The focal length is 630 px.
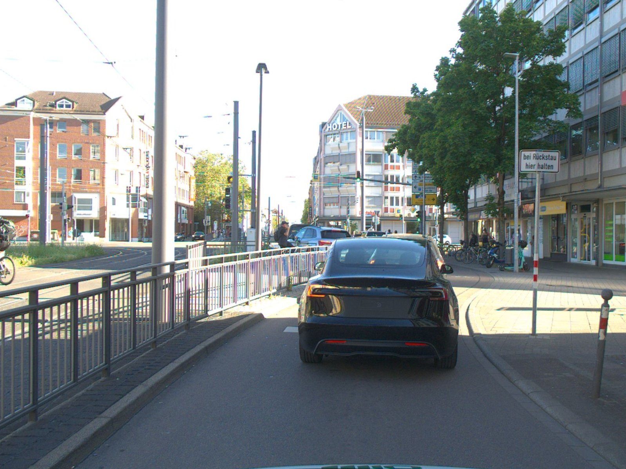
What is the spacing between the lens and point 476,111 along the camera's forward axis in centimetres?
2718

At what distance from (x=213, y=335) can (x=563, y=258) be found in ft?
95.1

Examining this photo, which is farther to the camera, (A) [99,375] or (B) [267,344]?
(B) [267,344]

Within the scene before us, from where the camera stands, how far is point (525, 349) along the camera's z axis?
27.0ft

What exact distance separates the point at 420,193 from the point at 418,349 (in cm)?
4306

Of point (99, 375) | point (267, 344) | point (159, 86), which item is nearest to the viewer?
point (99, 375)

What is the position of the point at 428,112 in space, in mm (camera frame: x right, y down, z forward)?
(6237, -6301, 33908)

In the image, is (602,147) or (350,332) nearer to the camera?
(350,332)

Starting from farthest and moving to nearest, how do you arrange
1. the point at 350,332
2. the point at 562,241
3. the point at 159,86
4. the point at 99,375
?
the point at 562,241 → the point at 159,86 → the point at 350,332 → the point at 99,375

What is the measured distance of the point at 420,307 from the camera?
6.54m

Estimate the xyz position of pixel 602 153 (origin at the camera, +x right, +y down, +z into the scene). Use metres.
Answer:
(13.44, -3.59, 28.80)

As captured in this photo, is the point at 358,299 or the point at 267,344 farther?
the point at 267,344

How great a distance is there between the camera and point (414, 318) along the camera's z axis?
21.5 ft

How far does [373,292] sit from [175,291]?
114 inches

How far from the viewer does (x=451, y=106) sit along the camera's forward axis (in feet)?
93.7

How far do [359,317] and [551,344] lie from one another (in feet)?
10.9

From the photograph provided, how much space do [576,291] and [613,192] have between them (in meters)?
11.3

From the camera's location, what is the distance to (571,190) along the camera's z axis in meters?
32.3

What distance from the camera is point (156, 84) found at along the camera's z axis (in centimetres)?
988

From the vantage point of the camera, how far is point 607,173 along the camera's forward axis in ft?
93.0

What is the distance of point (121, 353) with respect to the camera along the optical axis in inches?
271

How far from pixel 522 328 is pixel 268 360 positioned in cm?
455

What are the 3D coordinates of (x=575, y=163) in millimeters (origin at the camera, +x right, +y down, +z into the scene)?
(13405, -3436, 31721)
